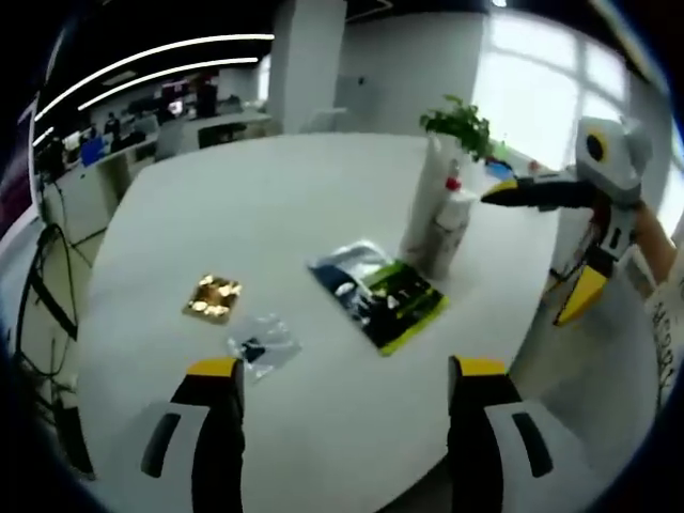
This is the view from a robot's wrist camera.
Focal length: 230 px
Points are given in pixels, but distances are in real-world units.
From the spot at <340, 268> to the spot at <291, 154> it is 23.3 inches.
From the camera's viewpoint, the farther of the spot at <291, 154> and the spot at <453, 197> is the spot at <291, 154>.
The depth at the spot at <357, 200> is 18.6 inches.
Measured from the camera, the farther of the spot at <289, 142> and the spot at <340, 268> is the spot at <289, 142>.
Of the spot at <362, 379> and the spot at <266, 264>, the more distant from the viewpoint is the spot at <266, 264>.
